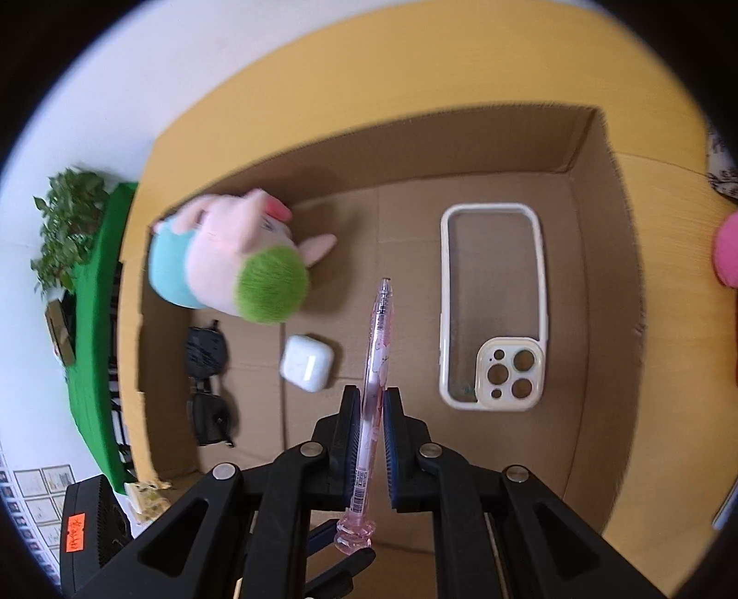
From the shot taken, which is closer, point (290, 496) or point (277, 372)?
point (290, 496)

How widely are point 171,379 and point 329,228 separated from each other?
274 mm

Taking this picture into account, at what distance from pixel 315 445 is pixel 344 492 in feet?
0.060

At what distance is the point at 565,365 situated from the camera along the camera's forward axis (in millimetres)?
179

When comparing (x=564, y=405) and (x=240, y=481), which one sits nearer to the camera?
(x=240, y=481)

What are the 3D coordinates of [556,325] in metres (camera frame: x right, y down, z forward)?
(0.141, 0.007, 0.180)

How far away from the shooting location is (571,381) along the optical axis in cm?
17.8

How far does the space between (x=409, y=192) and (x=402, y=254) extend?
5.0cm

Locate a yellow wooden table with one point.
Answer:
(415, 83)

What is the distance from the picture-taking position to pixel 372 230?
21.1 cm

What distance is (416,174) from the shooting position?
20.0 cm

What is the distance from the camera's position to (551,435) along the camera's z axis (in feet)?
0.602

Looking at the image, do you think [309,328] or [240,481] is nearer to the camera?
[240,481]

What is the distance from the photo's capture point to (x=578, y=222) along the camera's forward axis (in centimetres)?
16.8

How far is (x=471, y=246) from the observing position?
19.3 centimetres

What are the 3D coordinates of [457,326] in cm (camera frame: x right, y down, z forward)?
(6.4, 0.8, 20.1)

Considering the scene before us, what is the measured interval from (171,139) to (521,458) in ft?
1.920

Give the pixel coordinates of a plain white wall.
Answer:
[185,69]

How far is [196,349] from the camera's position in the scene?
27.9cm
